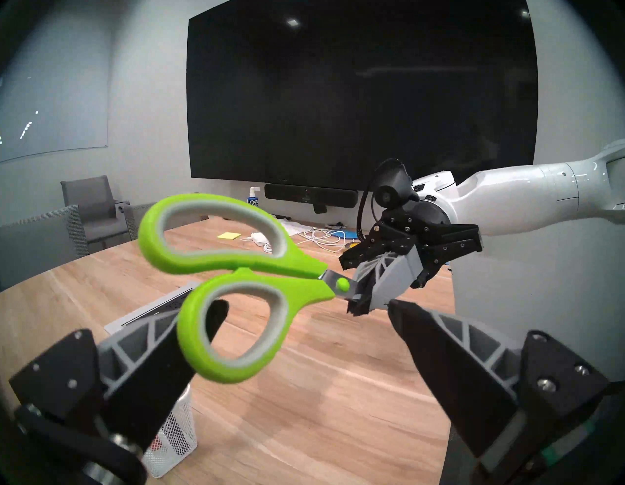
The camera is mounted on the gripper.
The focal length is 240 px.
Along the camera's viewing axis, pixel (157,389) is 6 centimeters out.
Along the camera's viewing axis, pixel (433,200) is 28 centimeters out.
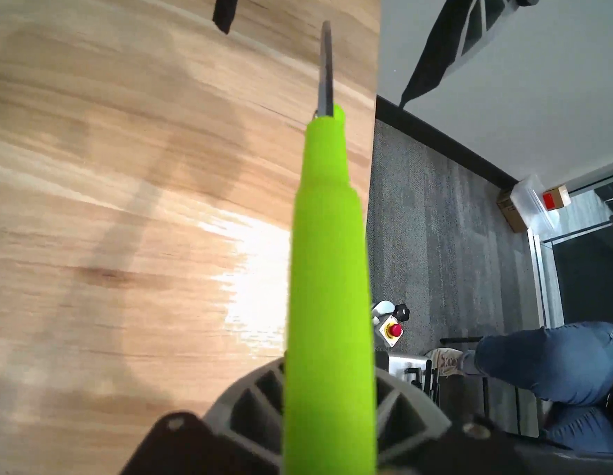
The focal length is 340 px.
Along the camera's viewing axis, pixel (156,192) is 20 centimeters out.
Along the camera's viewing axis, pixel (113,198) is 18 centimeters out.
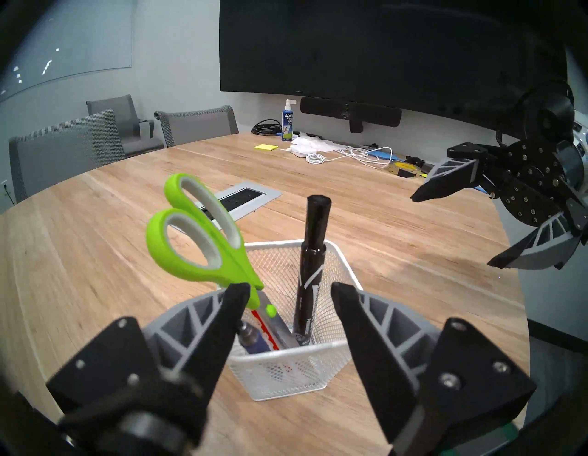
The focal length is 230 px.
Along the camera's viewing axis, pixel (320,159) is 80 centimeters out.
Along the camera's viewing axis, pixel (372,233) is 42 centimeters out.
